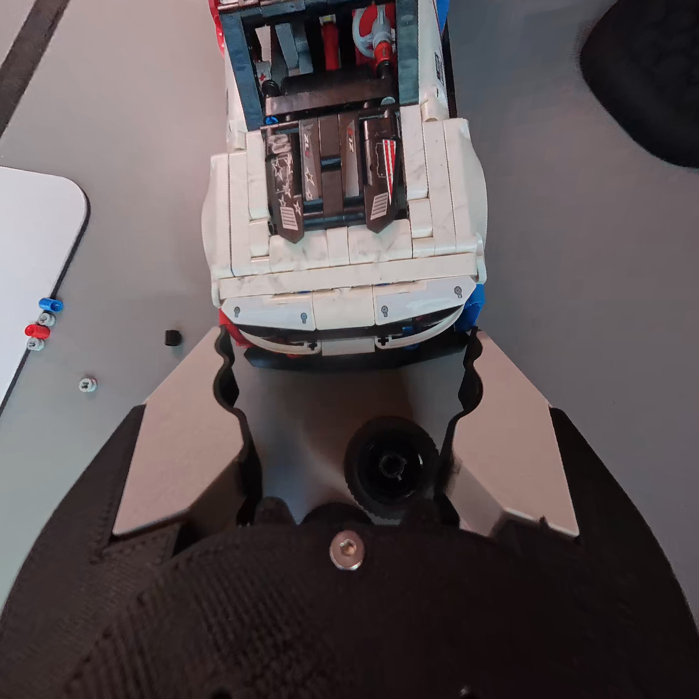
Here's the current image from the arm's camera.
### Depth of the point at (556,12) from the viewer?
I'd say 20.0 cm.

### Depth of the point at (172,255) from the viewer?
I'd say 18.5 cm.

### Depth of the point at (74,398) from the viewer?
I'd say 17.0 cm.

